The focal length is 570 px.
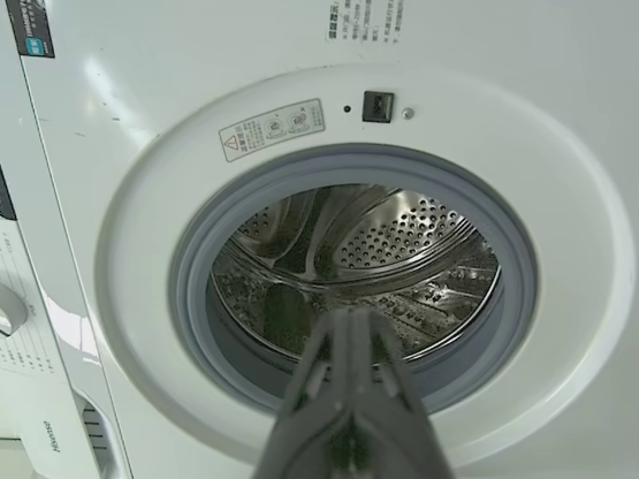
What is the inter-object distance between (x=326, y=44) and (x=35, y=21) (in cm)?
18.8

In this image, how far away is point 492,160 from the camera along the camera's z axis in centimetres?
44.6

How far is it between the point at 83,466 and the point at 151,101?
1.516ft

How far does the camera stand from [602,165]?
0.426m

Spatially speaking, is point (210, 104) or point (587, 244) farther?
point (587, 244)

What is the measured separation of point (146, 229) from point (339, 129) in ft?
0.593

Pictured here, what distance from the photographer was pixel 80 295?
0.511 m

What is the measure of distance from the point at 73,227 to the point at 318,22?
0.256m

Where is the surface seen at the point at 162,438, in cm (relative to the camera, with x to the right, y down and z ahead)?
(-17.3, 21.8, 61.3)

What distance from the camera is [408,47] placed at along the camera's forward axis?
14.98 inches

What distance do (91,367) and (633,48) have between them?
53.3 centimetres

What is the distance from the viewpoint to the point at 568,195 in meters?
0.459

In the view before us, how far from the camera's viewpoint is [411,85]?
0.412 m

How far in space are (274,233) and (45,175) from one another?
511 mm

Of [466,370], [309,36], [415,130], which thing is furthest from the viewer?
[466,370]

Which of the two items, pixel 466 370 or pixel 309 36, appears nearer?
pixel 309 36

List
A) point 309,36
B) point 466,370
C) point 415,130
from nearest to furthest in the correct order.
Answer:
point 309,36
point 415,130
point 466,370

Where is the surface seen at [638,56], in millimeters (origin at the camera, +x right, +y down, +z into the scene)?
(212, -122, 382)

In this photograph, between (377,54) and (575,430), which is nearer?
(377,54)

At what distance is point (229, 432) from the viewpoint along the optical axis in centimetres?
63.6

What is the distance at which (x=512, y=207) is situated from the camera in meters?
0.474

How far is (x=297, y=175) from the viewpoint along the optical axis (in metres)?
0.456

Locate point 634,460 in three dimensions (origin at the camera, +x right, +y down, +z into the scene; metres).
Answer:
(0.372, 0.260, 0.632)
